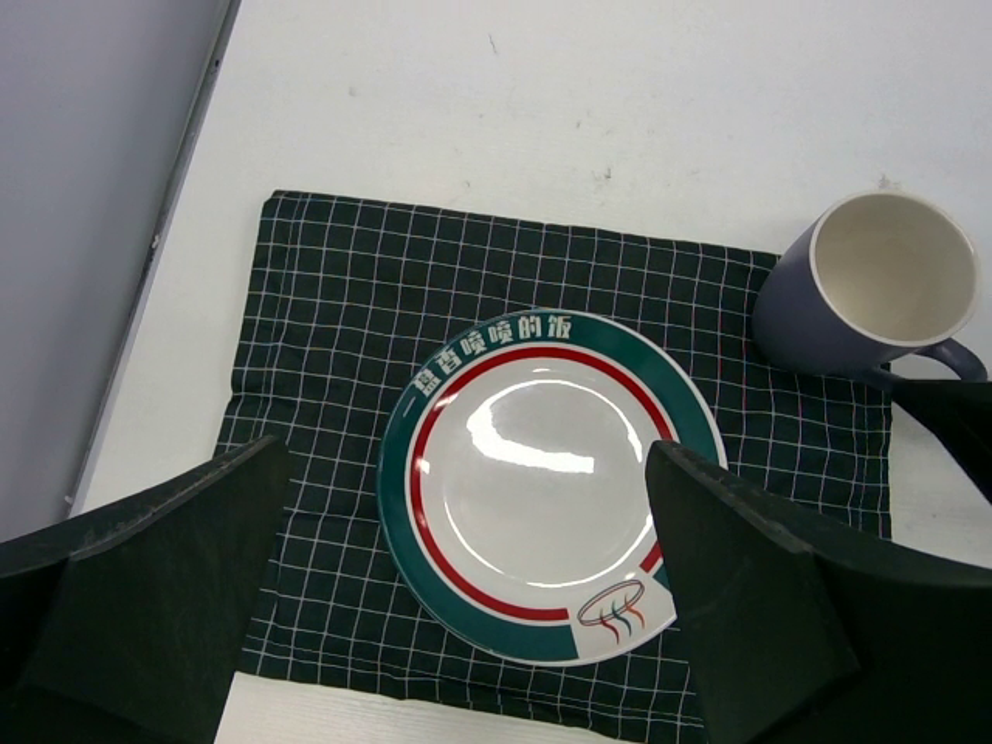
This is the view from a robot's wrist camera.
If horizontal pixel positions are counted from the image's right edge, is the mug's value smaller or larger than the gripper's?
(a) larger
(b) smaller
(b)
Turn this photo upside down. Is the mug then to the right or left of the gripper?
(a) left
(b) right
(a)
